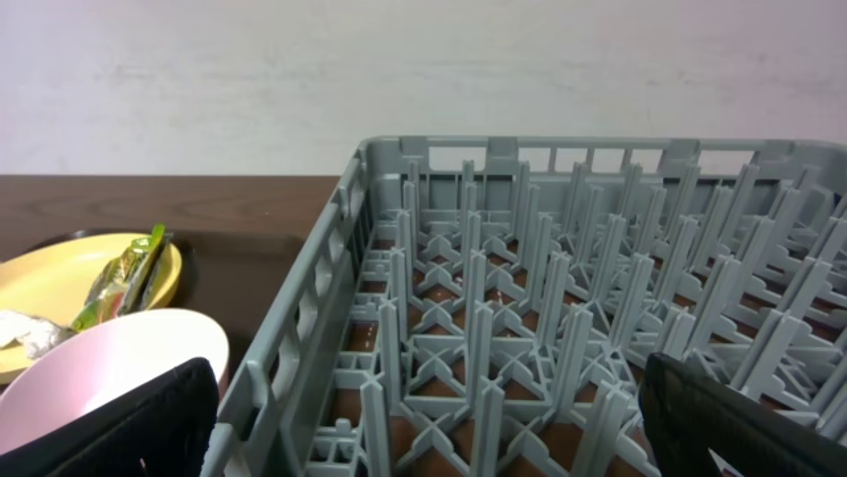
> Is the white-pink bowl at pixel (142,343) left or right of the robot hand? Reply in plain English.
The lateral correction needed for the white-pink bowl at pixel (142,343) is to the left.
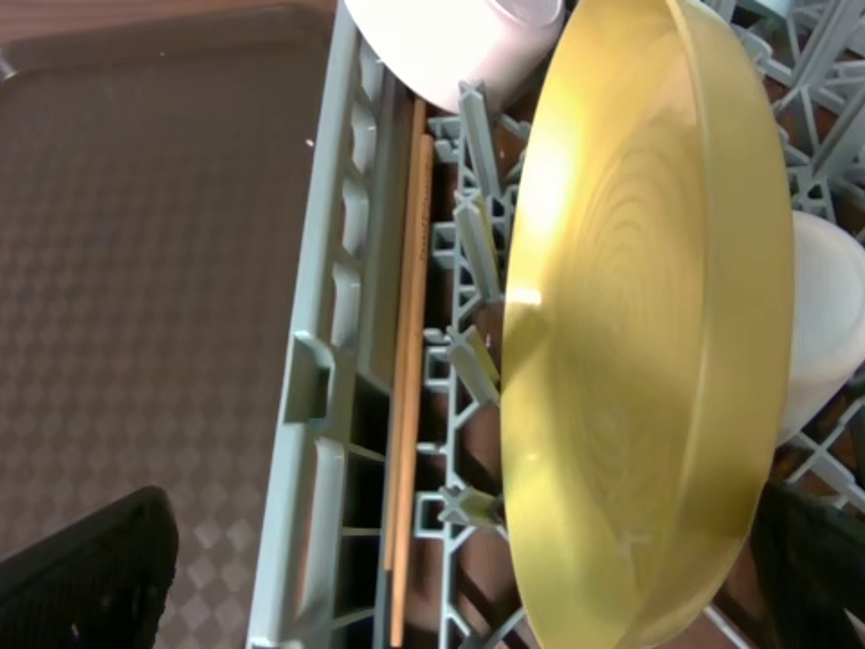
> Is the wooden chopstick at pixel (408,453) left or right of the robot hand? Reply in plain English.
The lateral correction needed for the wooden chopstick at pixel (408,453) is to the left.
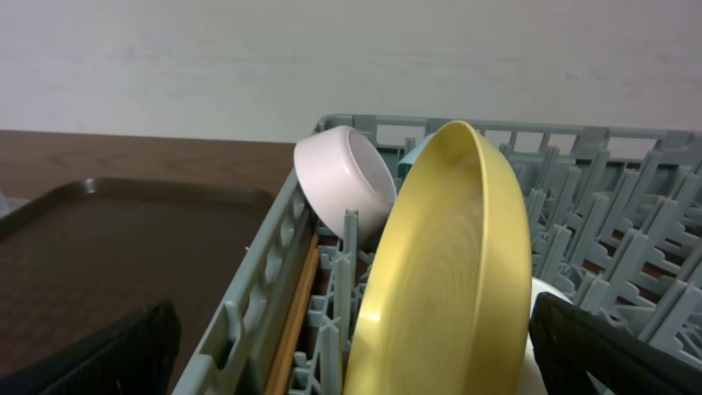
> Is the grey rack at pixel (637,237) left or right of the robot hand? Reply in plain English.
The lateral correction needed for the grey rack at pixel (637,237) is to the right.
